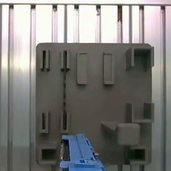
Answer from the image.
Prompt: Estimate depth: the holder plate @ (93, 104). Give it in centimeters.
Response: about 47.8 cm

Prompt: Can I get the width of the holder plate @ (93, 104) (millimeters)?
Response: about 203 mm

